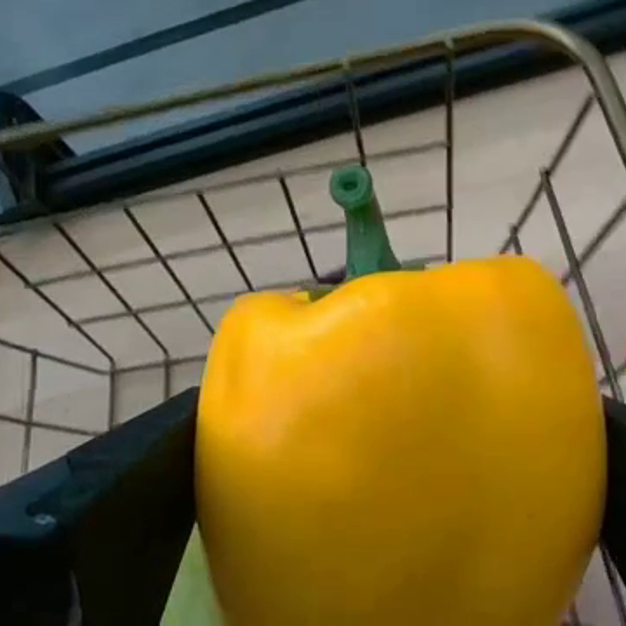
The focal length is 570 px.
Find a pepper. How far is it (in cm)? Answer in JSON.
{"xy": [400, 435], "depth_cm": 7.7}
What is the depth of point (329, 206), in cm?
27.3
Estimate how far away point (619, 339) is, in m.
0.226
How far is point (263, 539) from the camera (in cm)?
8.0
